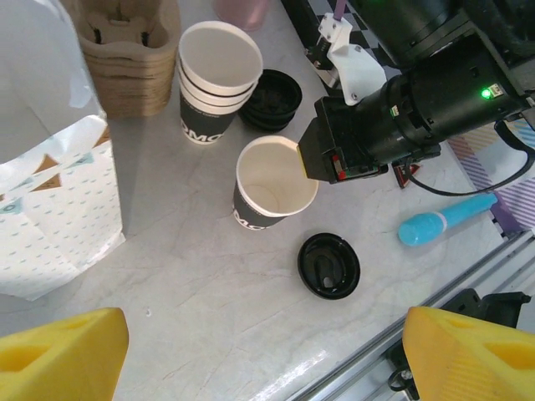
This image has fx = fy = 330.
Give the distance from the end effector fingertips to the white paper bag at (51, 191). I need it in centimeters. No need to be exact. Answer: 16 centimetres
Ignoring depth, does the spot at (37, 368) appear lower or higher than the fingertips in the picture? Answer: lower
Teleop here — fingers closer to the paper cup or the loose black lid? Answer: the paper cup
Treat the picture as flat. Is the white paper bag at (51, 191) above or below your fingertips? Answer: above
